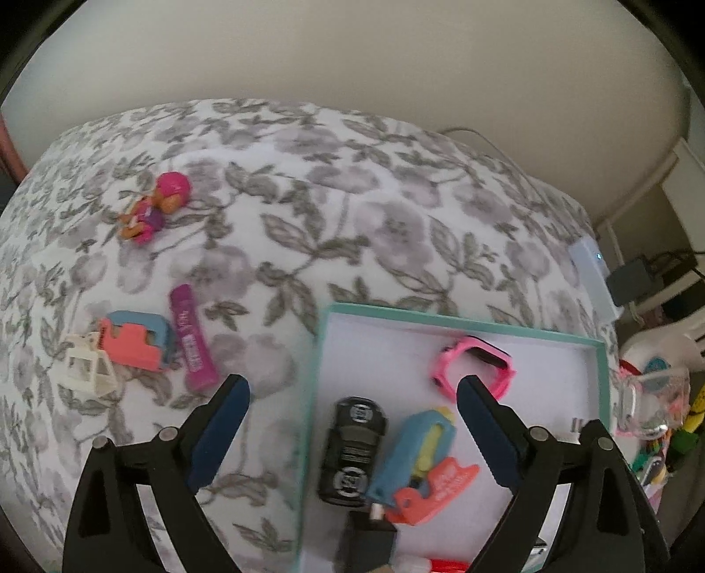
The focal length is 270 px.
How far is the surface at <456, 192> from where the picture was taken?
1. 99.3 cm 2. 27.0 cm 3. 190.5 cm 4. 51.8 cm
2
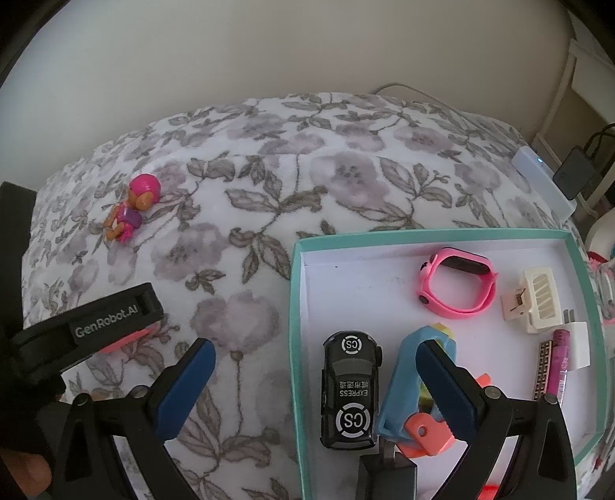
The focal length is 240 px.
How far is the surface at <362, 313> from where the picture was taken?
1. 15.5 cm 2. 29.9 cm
1
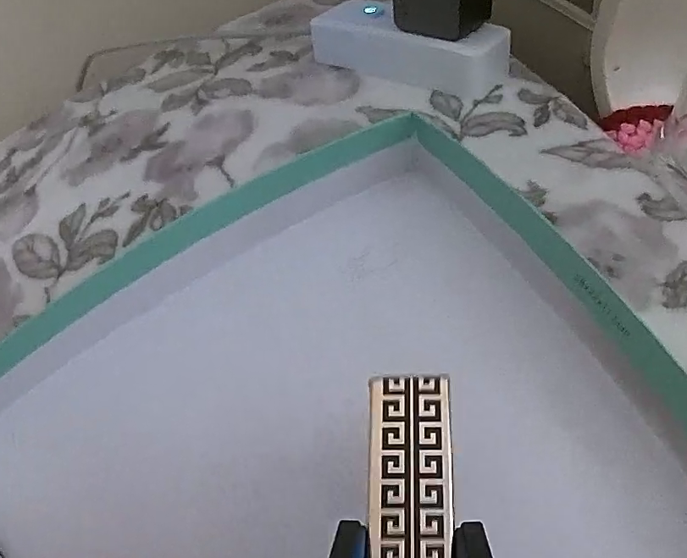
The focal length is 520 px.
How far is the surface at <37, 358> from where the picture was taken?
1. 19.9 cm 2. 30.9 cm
1
